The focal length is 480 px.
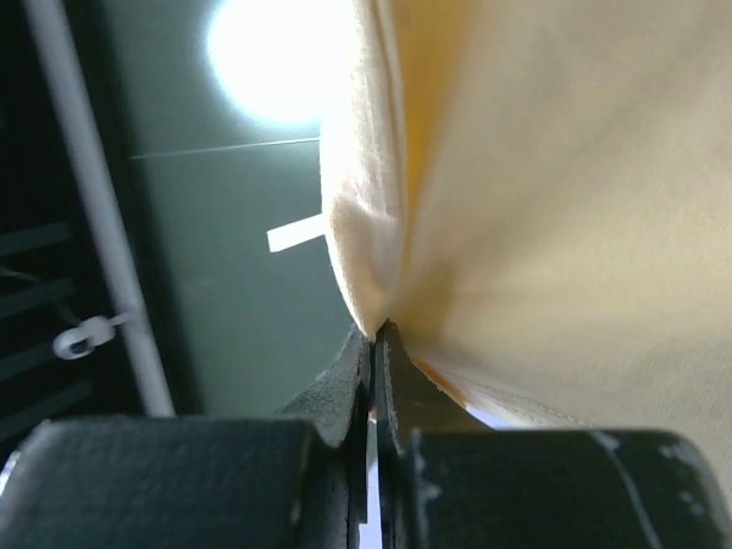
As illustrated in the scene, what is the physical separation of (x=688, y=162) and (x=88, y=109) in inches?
58.94

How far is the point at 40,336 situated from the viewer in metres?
1.383

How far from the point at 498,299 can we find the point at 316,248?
94.8 centimetres

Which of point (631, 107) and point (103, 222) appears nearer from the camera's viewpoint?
point (631, 107)

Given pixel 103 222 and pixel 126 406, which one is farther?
pixel 126 406

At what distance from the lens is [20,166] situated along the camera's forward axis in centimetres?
138.3

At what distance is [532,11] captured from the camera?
117mm

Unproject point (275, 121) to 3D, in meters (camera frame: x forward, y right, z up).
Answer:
(1.012, -0.192, 0.324)

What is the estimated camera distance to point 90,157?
1.325 m

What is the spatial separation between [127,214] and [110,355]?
0.458 m

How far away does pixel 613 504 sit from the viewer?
30mm

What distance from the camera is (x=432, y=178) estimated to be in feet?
0.400

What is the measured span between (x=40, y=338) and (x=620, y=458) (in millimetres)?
1661

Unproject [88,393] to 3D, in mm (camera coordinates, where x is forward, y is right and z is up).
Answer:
(1471, -847, -363)

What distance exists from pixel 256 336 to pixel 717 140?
3.978ft

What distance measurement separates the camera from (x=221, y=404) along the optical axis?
141.8 centimetres

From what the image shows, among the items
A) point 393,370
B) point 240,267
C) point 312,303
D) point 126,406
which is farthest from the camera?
point 126,406

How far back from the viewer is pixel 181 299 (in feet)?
4.462

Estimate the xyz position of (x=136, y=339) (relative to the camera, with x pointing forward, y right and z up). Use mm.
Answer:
(1462, -697, -198)

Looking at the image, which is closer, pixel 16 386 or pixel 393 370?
pixel 393 370

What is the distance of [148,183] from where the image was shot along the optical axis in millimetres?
1280

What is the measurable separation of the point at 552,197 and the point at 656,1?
0.170ft

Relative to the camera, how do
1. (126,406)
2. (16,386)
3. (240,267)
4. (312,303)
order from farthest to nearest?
1. (126,406)
2. (16,386)
3. (240,267)
4. (312,303)
